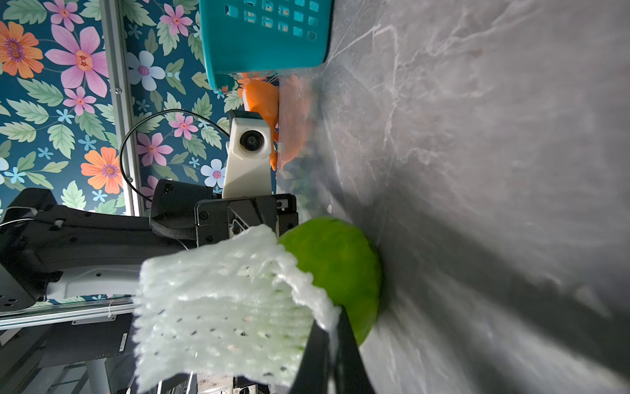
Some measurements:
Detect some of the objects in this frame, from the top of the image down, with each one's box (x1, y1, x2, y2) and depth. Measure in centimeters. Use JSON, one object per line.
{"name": "teal plastic basket", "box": [199, 0, 332, 90], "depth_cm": 18.1}
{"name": "green round fruit", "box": [279, 217, 381, 345], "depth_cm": 11.1}

